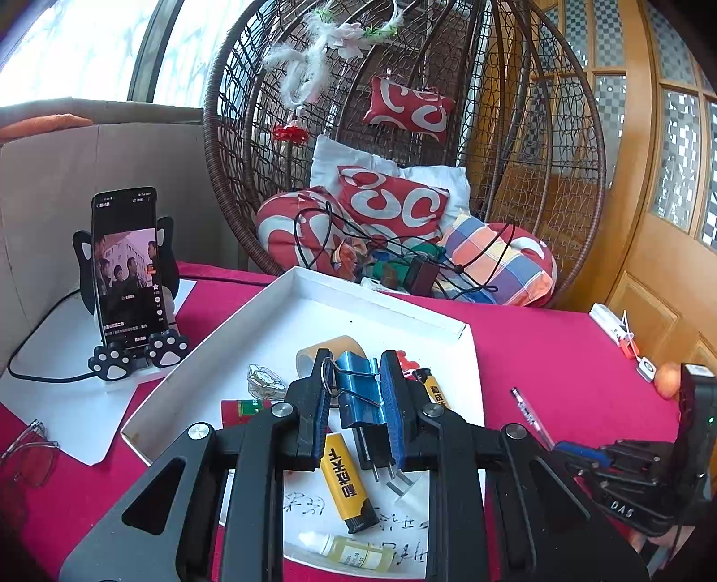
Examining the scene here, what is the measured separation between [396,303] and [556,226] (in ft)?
2.138

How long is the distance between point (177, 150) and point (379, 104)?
2.152ft

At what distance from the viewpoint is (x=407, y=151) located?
3.134ft

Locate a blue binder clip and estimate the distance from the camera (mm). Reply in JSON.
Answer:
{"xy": [358, 393], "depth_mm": 106}

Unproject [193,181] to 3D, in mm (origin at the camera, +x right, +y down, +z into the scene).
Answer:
(-422, -293, 594)

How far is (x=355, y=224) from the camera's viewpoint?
2.479 ft

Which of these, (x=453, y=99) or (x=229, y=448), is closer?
(x=229, y=448)

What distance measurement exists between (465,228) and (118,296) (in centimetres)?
78.9

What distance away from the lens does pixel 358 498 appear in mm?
153

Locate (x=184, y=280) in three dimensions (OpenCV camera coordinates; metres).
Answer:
(-0.246, -0.019, 0.347)

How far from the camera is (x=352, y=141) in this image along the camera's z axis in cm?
90.0

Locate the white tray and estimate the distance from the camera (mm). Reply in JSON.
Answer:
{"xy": [314, 286], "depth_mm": 376}

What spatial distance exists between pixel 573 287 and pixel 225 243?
115.1 cm

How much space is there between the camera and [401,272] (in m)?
0.525

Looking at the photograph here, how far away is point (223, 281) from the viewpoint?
371 millimetres

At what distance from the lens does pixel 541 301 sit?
510mm

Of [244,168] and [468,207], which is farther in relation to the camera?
[468,207]

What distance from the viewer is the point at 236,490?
4.6 cm

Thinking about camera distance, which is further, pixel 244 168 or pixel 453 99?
pixel 453 99
